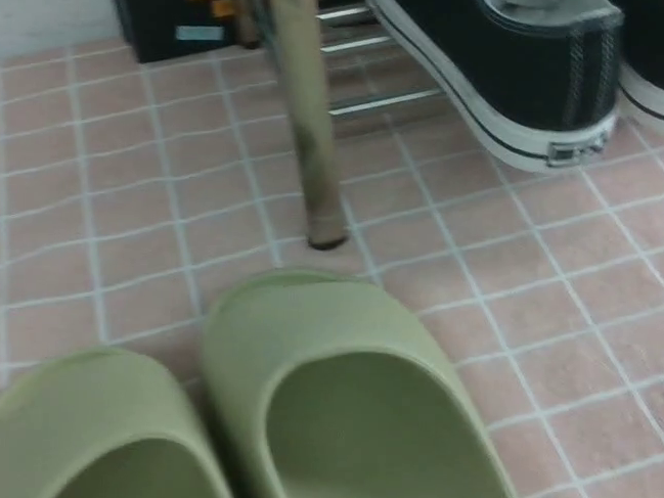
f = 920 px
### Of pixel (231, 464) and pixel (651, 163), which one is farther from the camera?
pixel (651, 163)

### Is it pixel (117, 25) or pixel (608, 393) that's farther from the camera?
pixel (117, 25)

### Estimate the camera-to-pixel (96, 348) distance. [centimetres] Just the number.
45.7

